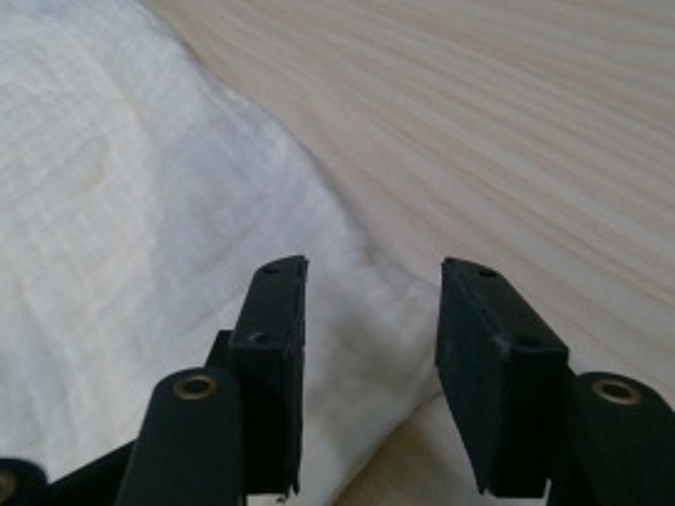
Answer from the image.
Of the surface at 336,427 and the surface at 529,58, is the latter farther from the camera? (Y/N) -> Y
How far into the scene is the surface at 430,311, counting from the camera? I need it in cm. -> 13.2
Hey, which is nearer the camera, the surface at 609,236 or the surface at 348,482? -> surface at 348,482
